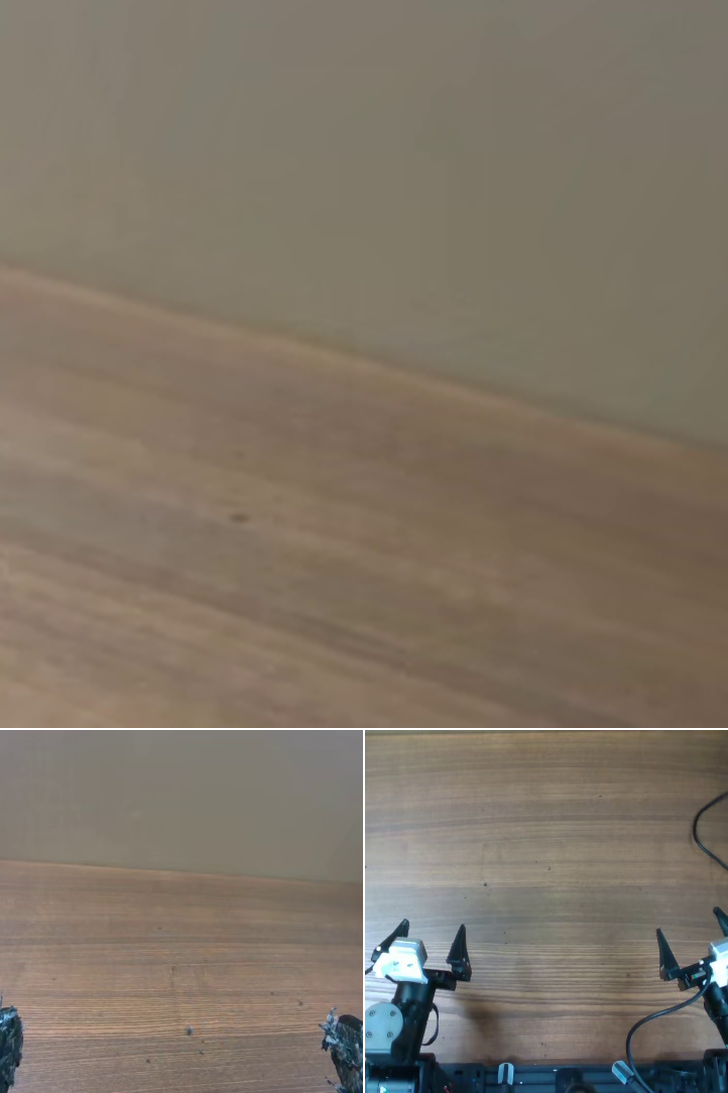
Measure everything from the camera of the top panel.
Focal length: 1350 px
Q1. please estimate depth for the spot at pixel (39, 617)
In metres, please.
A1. around 0.428 m

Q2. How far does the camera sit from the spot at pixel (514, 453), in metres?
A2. around 0.590 m

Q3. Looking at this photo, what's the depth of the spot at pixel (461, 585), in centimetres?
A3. around 48.9 cm

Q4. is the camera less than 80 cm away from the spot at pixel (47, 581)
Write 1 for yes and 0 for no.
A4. 1

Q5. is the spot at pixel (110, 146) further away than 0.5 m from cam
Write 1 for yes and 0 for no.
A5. 1

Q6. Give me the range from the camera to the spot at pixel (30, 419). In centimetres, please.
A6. around 54.6 cm

